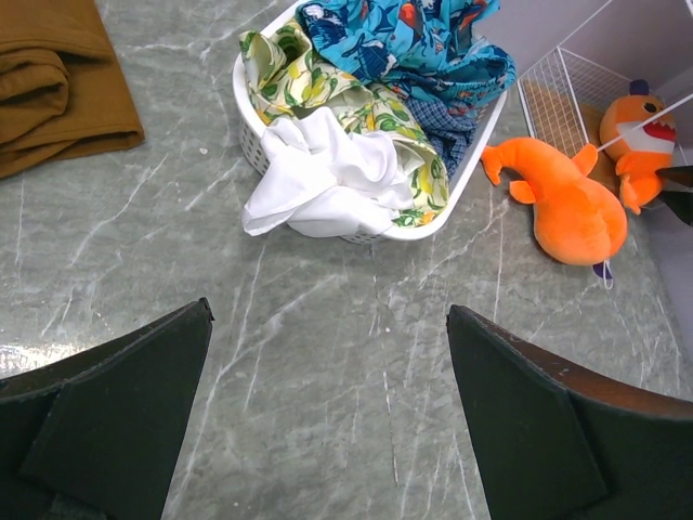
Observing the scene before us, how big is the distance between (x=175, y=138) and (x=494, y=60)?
1.076 feet

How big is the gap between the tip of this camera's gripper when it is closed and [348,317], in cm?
27.9

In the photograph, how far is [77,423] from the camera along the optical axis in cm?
7.7

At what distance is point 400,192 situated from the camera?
15.01 inches

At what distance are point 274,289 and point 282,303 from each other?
1.5 centimetres

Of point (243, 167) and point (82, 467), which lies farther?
point (243, 167)

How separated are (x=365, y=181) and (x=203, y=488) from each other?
0.27m

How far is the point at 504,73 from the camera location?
0.43m

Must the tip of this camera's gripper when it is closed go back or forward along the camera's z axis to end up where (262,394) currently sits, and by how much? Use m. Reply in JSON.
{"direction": "forward", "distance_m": 0.215}

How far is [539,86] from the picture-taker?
0.72m

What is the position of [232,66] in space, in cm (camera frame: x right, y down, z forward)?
(-12.2, -21.3, 45.7)

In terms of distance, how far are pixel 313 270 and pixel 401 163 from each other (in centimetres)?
13.4

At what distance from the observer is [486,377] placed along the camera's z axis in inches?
4.20

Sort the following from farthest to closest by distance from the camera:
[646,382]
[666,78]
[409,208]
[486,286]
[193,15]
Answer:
[666,78], [646,382], [486,286], [193,15], [409,208]

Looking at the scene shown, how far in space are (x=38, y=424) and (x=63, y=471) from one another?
0.040 ft

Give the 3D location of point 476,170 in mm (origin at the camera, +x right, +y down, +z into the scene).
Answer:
(184, -129, 591)

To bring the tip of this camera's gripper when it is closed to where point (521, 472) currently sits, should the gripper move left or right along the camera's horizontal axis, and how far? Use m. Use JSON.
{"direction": "right", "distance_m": 0.042}

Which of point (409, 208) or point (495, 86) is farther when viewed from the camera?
point (495, 86)

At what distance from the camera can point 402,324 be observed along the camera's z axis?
1.485ft

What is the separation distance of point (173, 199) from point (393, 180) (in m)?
0.20

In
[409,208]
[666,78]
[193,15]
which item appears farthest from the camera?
[666,78]

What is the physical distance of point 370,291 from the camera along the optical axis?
44.7 centimetres

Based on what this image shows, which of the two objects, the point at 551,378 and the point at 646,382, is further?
the point at 646,382

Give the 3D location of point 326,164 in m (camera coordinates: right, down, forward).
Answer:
(-0.015, -0.081, 0.350)

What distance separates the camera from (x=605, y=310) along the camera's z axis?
2.055 ft

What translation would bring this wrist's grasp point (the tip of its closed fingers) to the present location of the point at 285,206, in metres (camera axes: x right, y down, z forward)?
(-0.042, -0.063, 0.192)

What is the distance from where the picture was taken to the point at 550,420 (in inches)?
2.90
